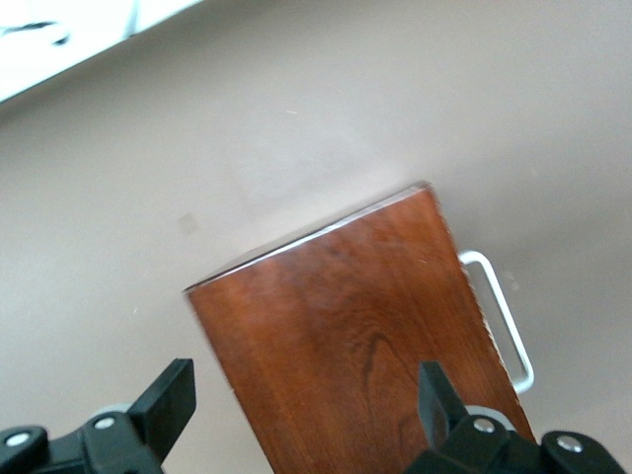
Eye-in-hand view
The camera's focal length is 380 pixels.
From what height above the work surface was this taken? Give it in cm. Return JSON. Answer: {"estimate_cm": 56.5}
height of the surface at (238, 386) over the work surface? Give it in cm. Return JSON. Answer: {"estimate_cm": 21.0}
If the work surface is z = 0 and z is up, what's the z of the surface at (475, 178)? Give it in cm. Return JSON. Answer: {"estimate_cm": 0.0}
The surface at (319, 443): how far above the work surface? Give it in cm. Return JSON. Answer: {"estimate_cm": 20.9}
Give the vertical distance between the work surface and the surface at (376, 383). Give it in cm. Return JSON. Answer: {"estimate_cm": 20.9}
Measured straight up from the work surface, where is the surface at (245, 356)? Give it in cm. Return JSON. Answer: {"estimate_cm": 21.0}
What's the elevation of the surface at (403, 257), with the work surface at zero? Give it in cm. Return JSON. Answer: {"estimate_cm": 20.8}
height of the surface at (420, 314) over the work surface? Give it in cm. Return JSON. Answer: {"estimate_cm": 20.8}
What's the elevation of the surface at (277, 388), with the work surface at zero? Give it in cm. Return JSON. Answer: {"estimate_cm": 20.9}
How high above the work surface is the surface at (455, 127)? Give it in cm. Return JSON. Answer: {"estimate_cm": 0.0}
